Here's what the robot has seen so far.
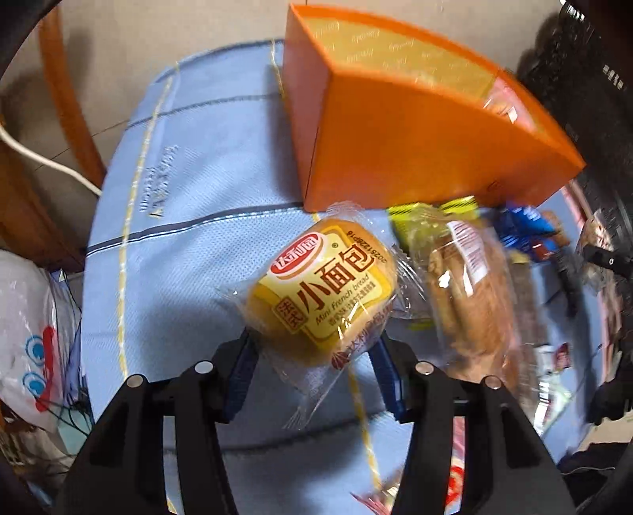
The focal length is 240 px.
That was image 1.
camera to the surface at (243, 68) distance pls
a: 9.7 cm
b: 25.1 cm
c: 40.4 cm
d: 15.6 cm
b: 25.1 cm
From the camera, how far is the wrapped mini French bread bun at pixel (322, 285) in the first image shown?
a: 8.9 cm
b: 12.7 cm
a: 8.9 cm
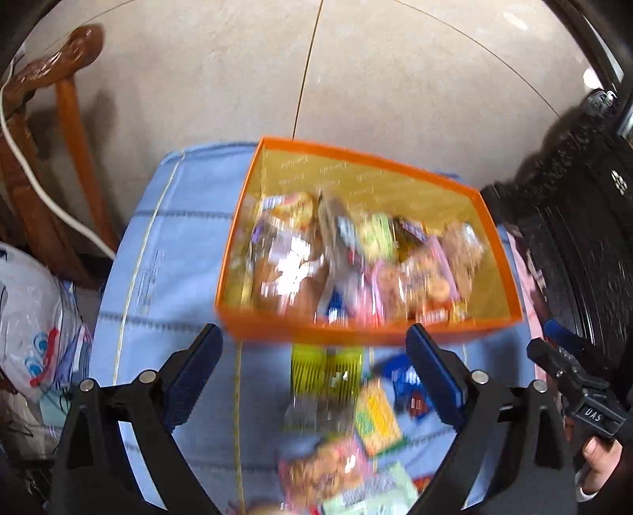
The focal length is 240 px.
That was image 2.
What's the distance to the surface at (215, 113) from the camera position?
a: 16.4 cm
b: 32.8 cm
b: 32.8 cm
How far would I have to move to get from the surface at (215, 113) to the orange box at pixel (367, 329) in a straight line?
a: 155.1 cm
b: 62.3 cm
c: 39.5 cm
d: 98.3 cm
c: 39.5 cm
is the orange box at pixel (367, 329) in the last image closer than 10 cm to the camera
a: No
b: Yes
a: No
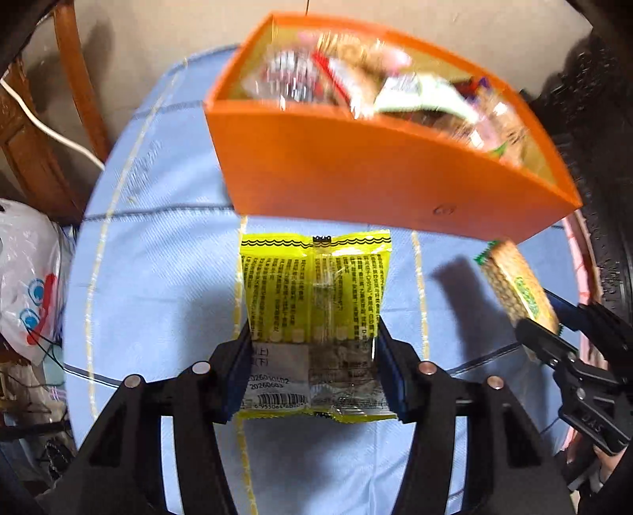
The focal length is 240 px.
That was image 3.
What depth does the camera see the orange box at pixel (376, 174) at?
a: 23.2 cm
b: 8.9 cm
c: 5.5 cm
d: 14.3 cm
d: 14.3 cm
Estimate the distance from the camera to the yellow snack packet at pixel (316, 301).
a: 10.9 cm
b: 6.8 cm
a: 10.9 cm
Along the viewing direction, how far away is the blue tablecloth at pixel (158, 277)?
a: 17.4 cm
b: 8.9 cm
a: 17.4 cm
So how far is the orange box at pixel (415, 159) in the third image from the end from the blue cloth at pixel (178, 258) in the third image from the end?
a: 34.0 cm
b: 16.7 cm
b: 16.7 cm
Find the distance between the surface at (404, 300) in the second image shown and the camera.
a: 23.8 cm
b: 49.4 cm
a: 23.8 cm
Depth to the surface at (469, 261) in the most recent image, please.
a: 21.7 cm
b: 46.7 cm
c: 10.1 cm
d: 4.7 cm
a: 21.7 cm
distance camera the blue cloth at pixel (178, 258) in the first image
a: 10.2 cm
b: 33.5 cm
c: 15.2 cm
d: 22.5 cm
c: 15.2 cm
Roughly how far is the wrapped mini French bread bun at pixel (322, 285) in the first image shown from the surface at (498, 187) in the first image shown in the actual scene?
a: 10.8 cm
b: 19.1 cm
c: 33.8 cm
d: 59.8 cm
b: 19.1 cm
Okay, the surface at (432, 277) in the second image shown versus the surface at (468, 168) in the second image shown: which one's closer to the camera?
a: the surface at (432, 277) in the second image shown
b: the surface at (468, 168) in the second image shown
a: the surface at (432, 277) in the second image shown
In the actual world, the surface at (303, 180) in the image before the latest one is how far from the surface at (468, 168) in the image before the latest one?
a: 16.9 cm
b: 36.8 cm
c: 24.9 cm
b: 36.8 cm
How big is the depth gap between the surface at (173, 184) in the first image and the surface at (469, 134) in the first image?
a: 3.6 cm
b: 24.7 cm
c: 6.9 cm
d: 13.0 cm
c: 6.9 cm
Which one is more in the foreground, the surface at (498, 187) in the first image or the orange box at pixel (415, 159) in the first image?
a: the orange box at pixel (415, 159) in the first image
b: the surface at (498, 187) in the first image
a: the orange box at pixel (415, 159) in the first image
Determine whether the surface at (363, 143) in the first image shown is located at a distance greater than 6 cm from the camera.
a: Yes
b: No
a: Yes
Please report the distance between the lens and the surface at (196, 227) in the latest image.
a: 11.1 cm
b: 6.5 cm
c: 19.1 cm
c: 19.1 cm
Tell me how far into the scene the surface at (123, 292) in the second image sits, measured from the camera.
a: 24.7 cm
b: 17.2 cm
a: 24.7 cm
